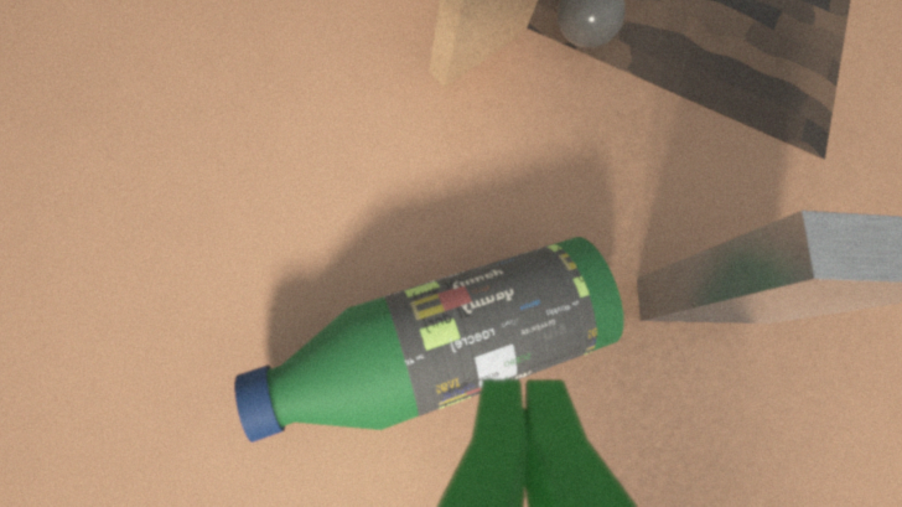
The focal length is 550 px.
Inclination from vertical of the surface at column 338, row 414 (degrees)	38 deg
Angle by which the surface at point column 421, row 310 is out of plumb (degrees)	60 deg
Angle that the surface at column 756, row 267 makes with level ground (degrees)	90 deg
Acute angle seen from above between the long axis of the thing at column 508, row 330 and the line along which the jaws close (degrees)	20 deg
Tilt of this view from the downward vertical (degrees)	15 deg
